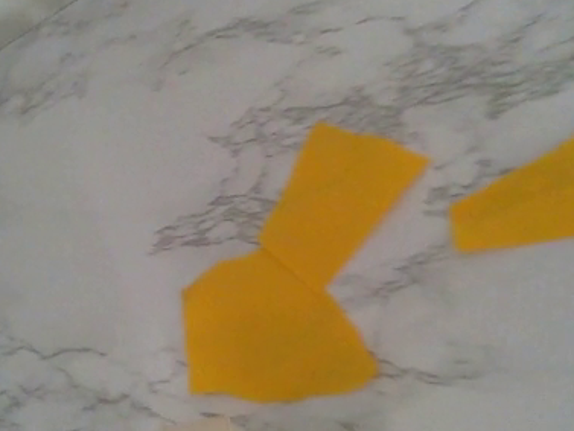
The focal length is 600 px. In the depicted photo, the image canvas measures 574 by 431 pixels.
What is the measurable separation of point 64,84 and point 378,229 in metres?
0.196

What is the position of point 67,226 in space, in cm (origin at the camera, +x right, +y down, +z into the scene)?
(-10.7, 0.5, 28.5)

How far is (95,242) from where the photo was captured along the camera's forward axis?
0.275 m

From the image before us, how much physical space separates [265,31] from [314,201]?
0.296 feet

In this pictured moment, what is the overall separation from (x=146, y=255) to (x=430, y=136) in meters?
0.127

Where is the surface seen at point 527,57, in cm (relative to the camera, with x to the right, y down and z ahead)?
(8.6, -5.7, 22.8)

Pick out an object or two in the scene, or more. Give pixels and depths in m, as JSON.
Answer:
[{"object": "white marbled table", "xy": [61, 200], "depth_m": 0.292}]

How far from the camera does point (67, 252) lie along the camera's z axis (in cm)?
27.9

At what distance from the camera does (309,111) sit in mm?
255

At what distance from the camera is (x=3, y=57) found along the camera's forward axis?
0.350m

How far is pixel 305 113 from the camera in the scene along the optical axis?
0.838 feet

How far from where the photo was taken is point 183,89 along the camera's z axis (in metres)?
0.287

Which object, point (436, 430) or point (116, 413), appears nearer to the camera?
point (436, 430)

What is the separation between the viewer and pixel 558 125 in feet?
0.704

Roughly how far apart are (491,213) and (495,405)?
0.212 feet

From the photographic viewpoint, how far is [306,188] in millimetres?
242

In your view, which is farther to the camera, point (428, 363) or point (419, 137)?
point (419, 137)

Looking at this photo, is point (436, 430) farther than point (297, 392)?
No
